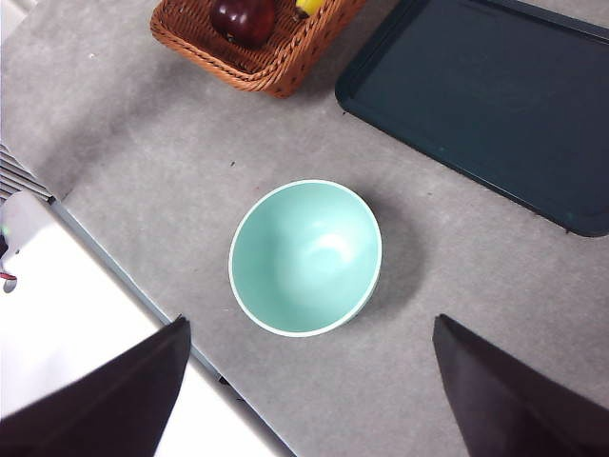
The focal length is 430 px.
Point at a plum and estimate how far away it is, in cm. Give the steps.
Pixel: (245, 19)
Opposite edges: (212, 24), (274, 24)
Size in the image = 274 − 212 = 62 px
True size ≈ 6.2 cm
Depth = focal length × true size ÷ size in the image = 430 × 6.2 ÷ 62 = 43.0 cm
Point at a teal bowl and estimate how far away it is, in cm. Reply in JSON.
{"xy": [304, 258], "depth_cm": 36.9}
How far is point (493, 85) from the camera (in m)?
0.370
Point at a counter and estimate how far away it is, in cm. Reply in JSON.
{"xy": [144, 143], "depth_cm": 48.3}
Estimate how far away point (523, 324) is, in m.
0.304
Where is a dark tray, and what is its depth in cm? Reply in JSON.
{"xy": [495, 106], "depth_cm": 36.3}
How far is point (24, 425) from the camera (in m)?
0.071
